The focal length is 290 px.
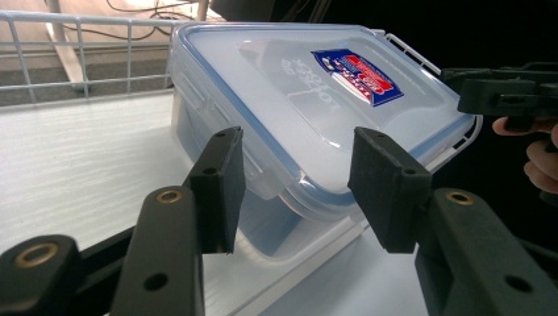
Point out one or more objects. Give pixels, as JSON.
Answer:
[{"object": "container", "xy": [296, 99]}]

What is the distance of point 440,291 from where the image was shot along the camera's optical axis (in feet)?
0.222

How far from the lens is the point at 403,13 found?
1130mm

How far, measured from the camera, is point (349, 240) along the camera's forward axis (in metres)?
0.421

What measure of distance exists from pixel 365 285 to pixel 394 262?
0.075 m

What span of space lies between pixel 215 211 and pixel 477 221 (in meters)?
0.063

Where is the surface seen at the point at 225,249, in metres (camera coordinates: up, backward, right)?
(-0.026, -0.080, -0.015)

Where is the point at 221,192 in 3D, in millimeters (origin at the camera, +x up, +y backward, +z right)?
(-9, -75, -15)

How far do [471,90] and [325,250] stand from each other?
0.271m

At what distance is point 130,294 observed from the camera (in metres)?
0.045

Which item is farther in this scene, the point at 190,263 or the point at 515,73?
the point at 515,73

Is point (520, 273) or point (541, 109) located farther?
point (541, 109)

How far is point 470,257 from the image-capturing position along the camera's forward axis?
5.6cm

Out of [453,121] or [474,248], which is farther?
[453,121]

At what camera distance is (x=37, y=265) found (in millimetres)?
51

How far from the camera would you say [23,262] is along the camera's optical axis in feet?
0.169

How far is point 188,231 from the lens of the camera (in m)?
0.060

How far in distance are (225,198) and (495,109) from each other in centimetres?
21.6
